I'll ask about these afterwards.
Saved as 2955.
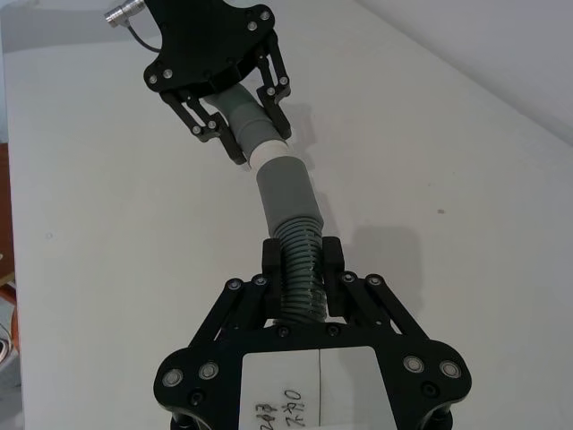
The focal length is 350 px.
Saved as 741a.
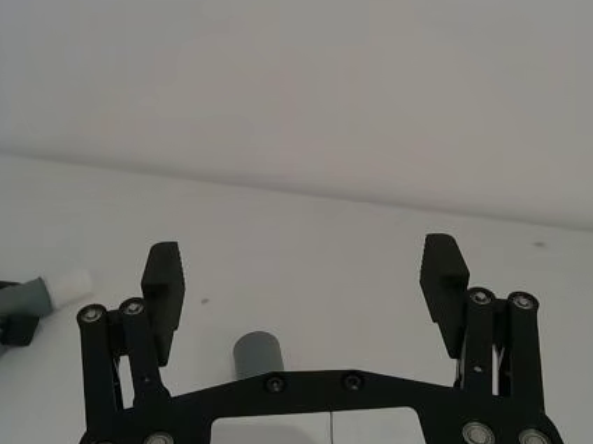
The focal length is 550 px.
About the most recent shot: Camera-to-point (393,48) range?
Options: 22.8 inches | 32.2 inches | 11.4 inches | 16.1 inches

16.1 inches

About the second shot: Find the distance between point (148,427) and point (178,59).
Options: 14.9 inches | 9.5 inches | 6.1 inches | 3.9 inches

14.9 inches

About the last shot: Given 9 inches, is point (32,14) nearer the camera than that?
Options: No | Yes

No

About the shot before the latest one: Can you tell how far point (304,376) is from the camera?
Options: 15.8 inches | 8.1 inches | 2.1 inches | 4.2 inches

4.2 inches

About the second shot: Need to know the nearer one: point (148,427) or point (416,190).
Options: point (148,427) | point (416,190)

point (148,427)

